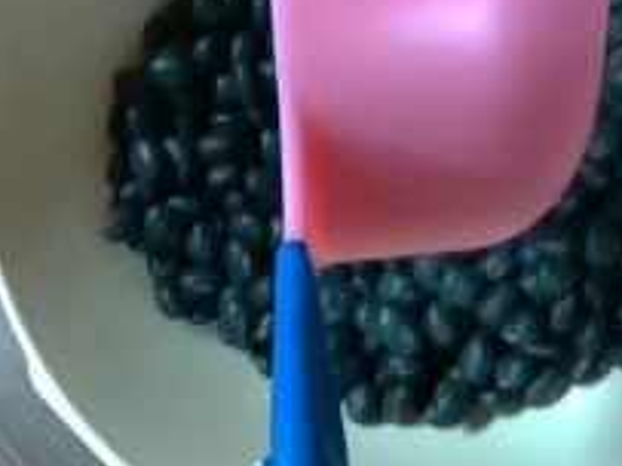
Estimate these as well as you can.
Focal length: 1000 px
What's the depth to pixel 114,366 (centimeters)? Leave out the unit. 20.9
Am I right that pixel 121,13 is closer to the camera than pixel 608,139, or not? No.
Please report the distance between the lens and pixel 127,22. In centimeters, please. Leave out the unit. 23.0
